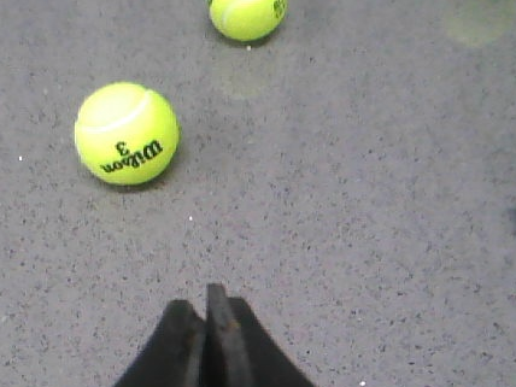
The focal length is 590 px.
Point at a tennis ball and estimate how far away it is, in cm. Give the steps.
Position in the image: (125, 127)
Endpoints: (78, 110), (171, 157)
Size in the image = √((171 - 78)² + (157 - 110)²) = 104 px
Real size ≈ 6.6 cm
Depth = focal length · real size / size in the image = 590 · 6.6 / 104 = 37.4 cm
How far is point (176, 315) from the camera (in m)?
0.114
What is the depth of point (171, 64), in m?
0.498
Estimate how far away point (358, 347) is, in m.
0.331
